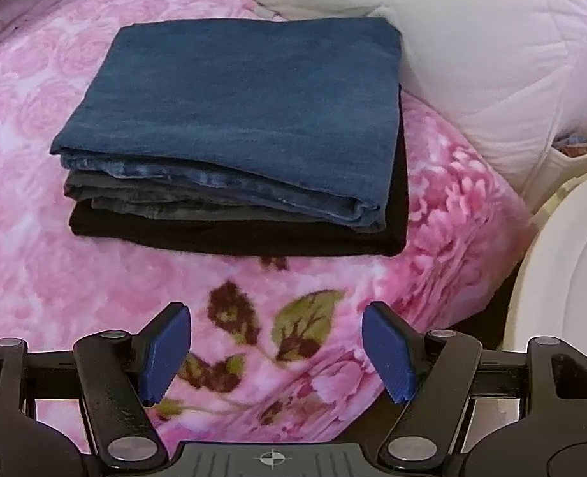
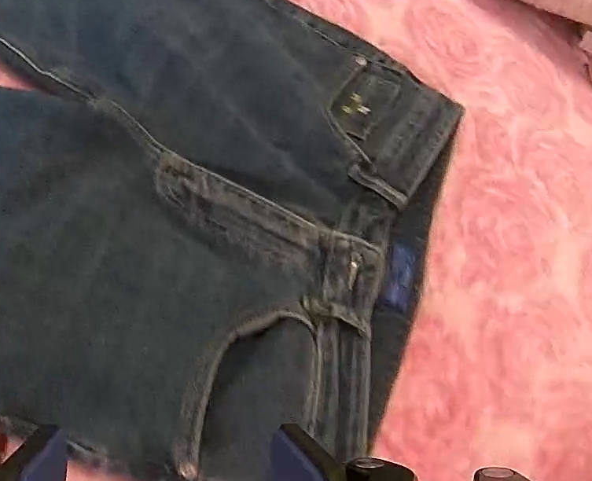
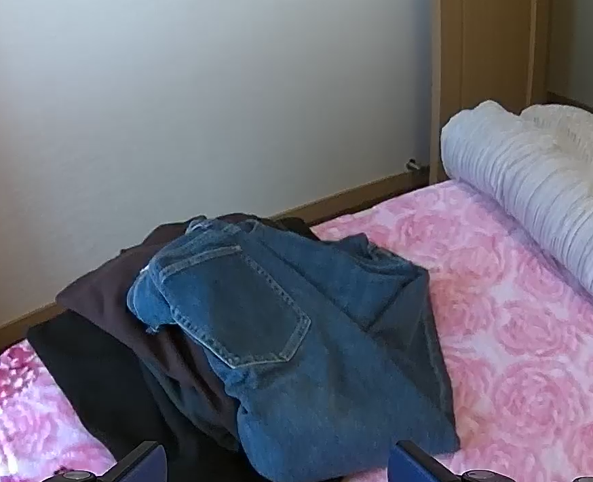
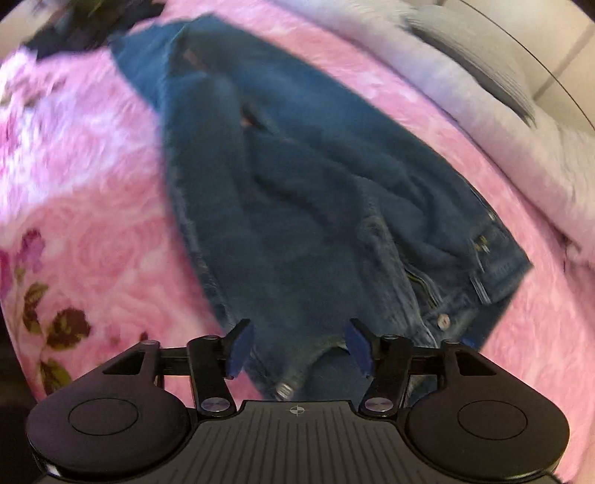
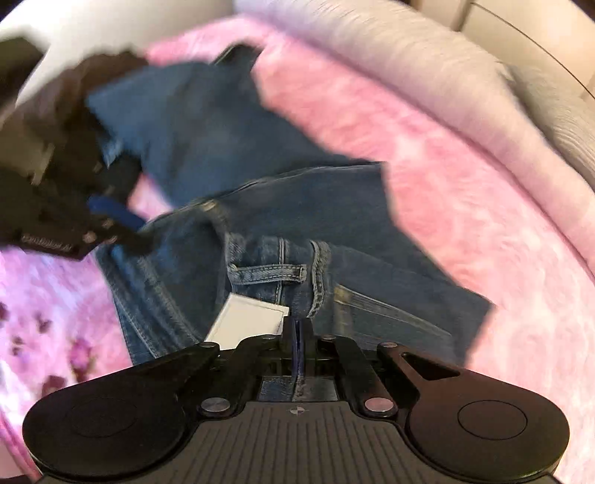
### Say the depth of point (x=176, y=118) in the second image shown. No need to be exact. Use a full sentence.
Point (x=176, y=118) in the second image shown lies at roughly 429 millimetres from the camera.

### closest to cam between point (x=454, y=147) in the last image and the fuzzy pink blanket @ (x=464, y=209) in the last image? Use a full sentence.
Comparing point (x=454, y=147) in the last image and the fuzzy pink blanket @ (x=464, y=209) in the last image, the smaller distance from the camera belongs to the fuzzy pink blanket @ (x=464, y=209) in the last image.

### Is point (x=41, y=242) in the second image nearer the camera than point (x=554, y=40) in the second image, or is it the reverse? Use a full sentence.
Between point (x=41, y=242) in the second image and point (x=554, y=40) in the second image, the one more in the foreground is point (x=41, y=242) in the second image.

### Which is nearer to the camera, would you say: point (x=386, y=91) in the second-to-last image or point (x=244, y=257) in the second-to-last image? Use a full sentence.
Of point (x=244, y=257) in the second-to-last image and point (x=386, y=91) in the second-to-last image, the one nearer the lens is point (x=244, y=257) in the second-to-last image.

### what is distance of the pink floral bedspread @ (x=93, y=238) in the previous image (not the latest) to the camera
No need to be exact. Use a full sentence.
The camera sees the pink floral bedspread @ (x=93, y=238) in the previous image (not the latest) at a depth of 238 millimetres.

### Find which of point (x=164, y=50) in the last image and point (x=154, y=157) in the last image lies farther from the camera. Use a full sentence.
Of point (x=164, y=50) in the last image and point (x=154, y=157) in the last image, the one with the larger depth is point (x=164, y=50) in the last image.

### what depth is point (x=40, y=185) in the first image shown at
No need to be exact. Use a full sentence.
Seen from the camera, point (x=40, y=185) in the first image shown lies at a depth of 535 millimetres.

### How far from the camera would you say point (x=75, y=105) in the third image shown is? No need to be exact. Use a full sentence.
The range from the camera to point (x=75, y=105) in the third image shown is 1371 millimetres.

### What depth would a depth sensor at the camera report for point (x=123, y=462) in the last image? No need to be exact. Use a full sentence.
The distance from the camera to point (x=123, y=462) in the last image is 32 millimetres.

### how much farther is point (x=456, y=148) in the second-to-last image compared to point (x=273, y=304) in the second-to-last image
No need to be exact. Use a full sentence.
From the camera, point (x=456, y=148) in the second-to-last image is more distant than point (x=273, y=304) in the second-to-last image by 235 millimetres.

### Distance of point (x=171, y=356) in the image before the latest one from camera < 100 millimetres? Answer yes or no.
Yes

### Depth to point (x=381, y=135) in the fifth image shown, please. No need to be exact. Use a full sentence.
Point (x=381, y=135) in the fifth image shown has a depth from the camera of 425 millimetres.

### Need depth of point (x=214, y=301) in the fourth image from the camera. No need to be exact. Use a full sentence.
The depth of point (x=214, y=301) in the fourth image is 228 millimetres.

